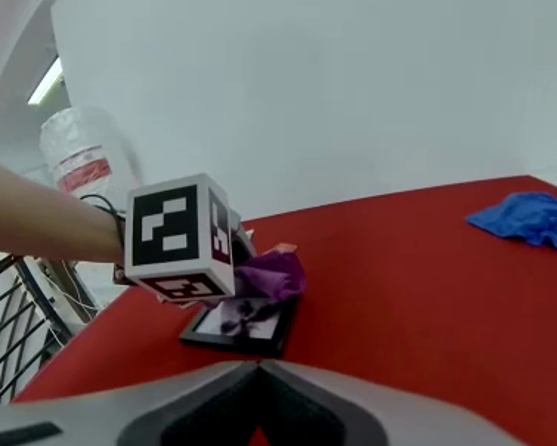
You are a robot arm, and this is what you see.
How much more depth does point [166, 179] have than point [426, 383]? (in centimetres) Answer: 62 centimeters
need distance point [319, 364] to point [324, 177]
(in centimetres) Answer: 56 centimeters
I need the depth offset of point [324, 177] relative to point [319, 364], please. (in centimetres) Answer: 47 centimeters
From this vantage point, how far off is point [443, 160]? (in centimetres) Answer: 59 centimeters
From the camera, how far is point [79, 390]? (in centimetres) Answer: 20 centimeters
distance point [79, 390] and point [305, 362]
(in centimetres) Answer: 34 centimeters
If you stretched a string from point [443, 160] straight to point [166, 179], how long would it be? (in centimetres) Answer: 92 centimeters
Would you say point [305, 362] sits under 10 centimeters away from the camera? Answer yes or no. Answer: No
